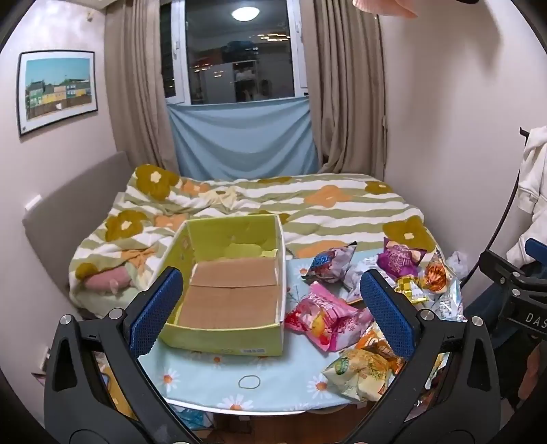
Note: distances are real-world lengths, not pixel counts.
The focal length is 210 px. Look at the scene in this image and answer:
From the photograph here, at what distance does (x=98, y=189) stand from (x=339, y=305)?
1456 mm

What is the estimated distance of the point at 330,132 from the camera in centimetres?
136.4

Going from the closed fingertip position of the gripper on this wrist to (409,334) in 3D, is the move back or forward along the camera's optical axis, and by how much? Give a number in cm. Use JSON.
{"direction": "back", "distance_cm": 7.1}

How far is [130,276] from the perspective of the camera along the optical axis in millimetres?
703

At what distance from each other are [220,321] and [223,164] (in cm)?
148.5

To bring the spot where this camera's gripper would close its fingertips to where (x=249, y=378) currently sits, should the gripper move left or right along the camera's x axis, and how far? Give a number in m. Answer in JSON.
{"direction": "left", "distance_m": 0.041}

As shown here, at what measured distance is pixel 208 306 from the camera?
415 mm

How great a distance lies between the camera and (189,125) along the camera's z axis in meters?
1.502

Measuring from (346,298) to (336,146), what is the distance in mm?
1214

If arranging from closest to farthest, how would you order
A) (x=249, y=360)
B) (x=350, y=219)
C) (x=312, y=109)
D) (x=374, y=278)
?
(x=374, y=278) → (x=249, y=360) → (x=350, y=219) → (x=312, y=109)

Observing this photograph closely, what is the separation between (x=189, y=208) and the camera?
1.159 m

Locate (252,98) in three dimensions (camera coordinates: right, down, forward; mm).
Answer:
(-156, -881, 1495)

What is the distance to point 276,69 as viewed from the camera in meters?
1.395

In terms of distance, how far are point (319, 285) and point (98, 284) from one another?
887 millimetres

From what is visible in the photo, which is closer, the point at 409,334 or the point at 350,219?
the point at 409,334

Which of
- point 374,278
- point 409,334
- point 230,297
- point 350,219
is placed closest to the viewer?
point 409,334

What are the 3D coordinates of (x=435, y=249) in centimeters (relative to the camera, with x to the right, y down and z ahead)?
(70.8, 17.0, 70.1)

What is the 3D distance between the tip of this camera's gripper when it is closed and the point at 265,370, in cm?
30.2

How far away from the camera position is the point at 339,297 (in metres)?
0.426

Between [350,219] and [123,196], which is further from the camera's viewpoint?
[123,196]

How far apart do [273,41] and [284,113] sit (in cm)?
64.3

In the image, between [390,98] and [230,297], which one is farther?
[390,98]

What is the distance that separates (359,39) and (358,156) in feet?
3.115

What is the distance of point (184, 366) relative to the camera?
0.955 feet

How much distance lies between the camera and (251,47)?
1295 mm

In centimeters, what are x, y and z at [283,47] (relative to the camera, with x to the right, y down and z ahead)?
(9.0, -128.8, 130.2)

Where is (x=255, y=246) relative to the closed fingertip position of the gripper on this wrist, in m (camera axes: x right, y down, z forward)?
(-0.044, 0.061, 0.419)
